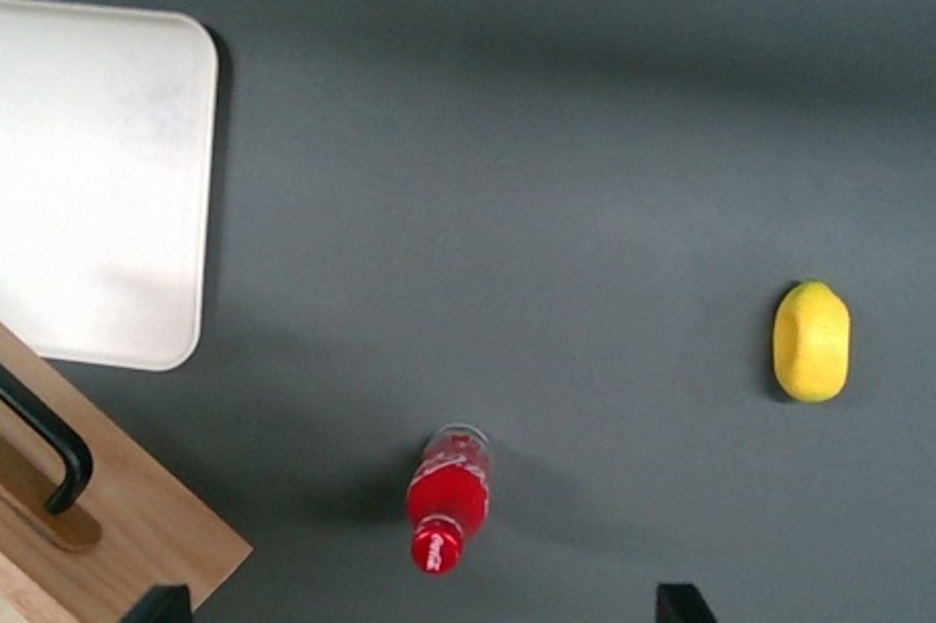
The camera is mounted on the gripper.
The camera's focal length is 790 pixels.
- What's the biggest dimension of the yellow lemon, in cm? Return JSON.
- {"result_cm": 8.5}
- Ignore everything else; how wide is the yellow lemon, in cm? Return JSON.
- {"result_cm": 5.1}
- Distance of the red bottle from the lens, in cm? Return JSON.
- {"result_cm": 48.7}
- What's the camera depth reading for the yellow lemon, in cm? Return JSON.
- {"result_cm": 54.1}
